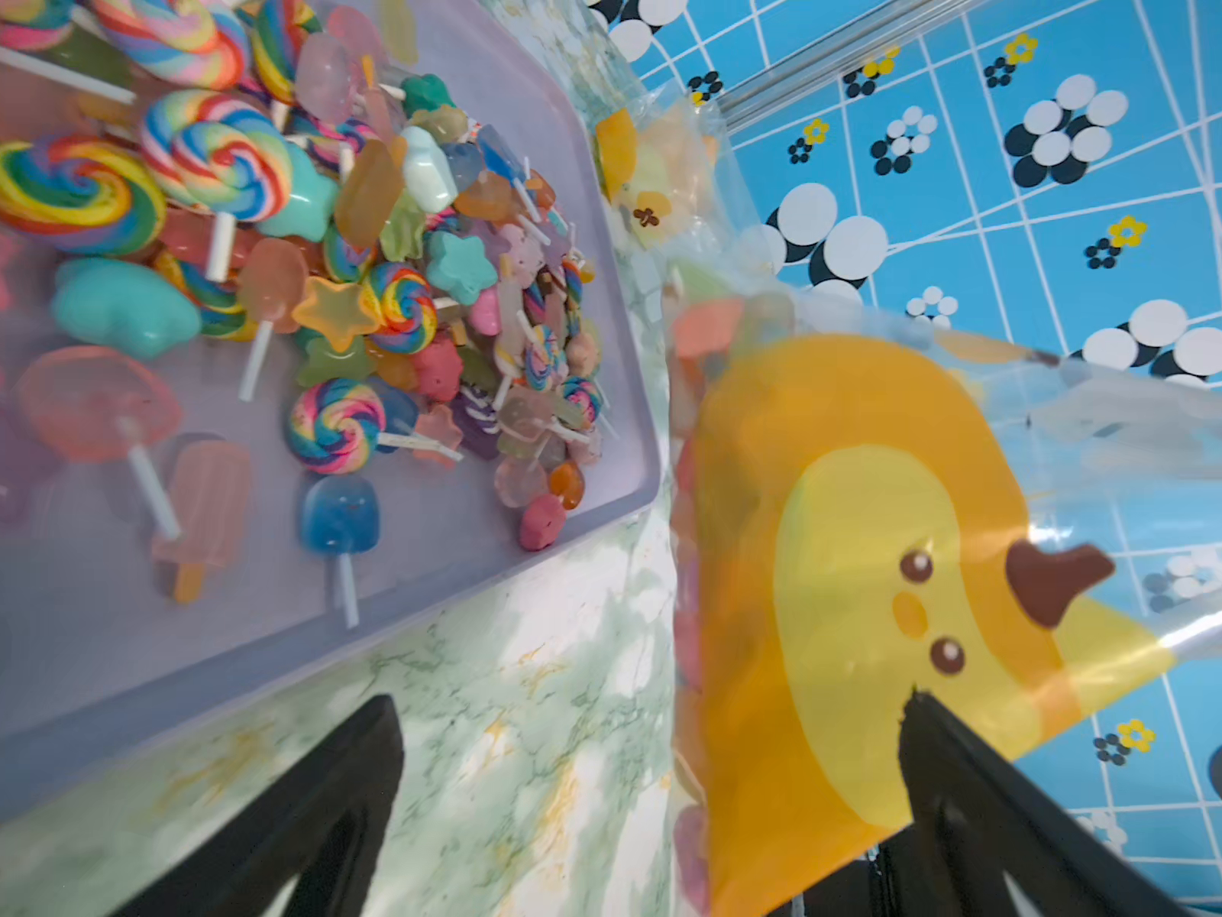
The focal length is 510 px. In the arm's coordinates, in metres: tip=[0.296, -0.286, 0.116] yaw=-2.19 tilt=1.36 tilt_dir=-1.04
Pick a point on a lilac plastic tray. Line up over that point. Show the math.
Lilac plastic tray: pixel (48, 663)
Going straight down, the gripper lands at: (296, 755)
Gap right in the image: about -0.055 m
Gap up in the image: about 0.010 m
Image right, in the arm's axes = (cos(yaw), sin(yaw)) = (cos(-2.19), sin(-2.19)) = (-0.580, -0.814)
Image up, in the arm's axes = (-sin(yaw), cos(yaw)) = (0.814, -0.580)
Move = gap right * image right + gap up * image up = -0.055 * (-0.580, -0.814) + 0.010 * (0.814, -0.580) = (0.040, 0.039) m
Goal = tip + move = (0.296, -0.286) + (0.040, 0.039) = (0.336, -0.247) m
Length of the move = sqrt(0.040^2 + 0.039^2) = 0.056 m
Lined up to begin with (within 0.02 m)? 0.056 >= 0.02, so no
